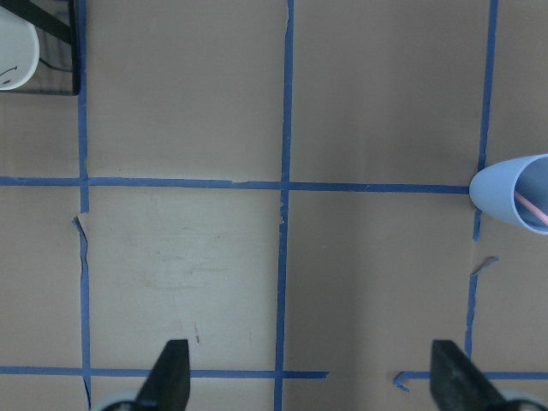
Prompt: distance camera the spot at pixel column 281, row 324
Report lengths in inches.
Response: 19 inches

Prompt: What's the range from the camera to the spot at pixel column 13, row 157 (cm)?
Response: 46 centimeters

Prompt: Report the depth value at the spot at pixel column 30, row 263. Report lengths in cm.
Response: 48 centimeters

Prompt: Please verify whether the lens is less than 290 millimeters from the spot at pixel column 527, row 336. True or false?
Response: False

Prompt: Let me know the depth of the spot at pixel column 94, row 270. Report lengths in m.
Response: 0.48 meters

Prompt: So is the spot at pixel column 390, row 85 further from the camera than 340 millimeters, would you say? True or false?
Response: True

